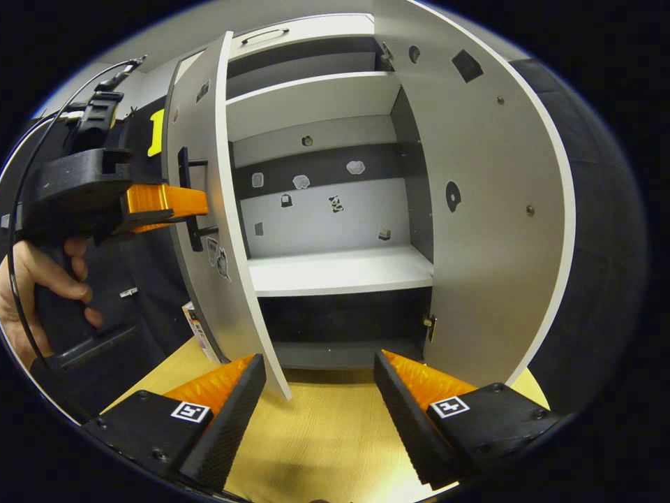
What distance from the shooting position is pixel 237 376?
0.307 ft

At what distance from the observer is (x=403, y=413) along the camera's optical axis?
0.066m

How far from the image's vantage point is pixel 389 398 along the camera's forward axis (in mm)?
89

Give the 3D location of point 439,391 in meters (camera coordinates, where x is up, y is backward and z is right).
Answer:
(-0.077, -0.071, 0.056)

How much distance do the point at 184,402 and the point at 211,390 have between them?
0.021m

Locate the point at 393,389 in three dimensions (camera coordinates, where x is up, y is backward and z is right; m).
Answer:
(-0.083, -0.087, 0.035)

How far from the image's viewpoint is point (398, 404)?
7.6 centimetres

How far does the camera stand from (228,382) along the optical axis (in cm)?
8.3

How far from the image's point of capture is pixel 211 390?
7.0cm

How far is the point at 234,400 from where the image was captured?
66 mm

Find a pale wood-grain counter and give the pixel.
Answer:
(314, 433)

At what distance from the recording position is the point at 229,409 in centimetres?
5.7

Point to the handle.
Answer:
(195, 233)
